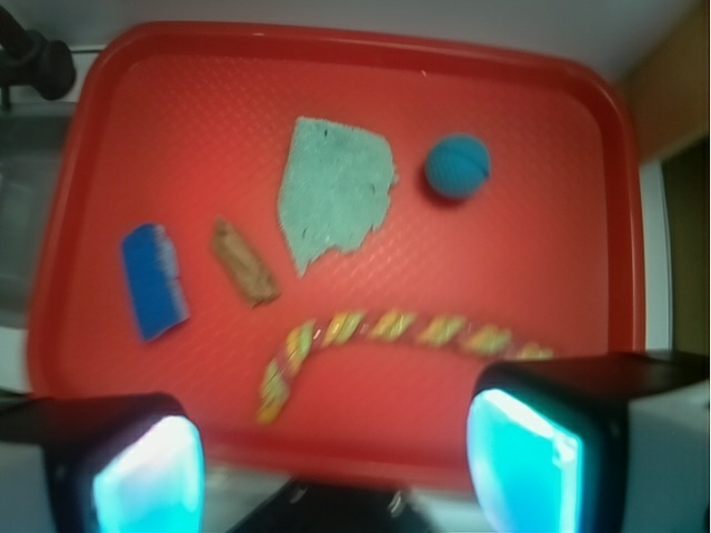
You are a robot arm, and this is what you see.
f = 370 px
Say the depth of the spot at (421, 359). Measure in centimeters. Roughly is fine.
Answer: Roughly 23 centimeters
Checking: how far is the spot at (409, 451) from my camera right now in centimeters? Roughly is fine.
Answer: Roughly 22 centimeters
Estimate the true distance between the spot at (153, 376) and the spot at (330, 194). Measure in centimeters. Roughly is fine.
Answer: Roughly 16 centimeters
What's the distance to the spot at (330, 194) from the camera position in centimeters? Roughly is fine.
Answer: Roughly 24 centimeters
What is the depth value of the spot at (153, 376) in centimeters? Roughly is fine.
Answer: Roughly 23 centimeters
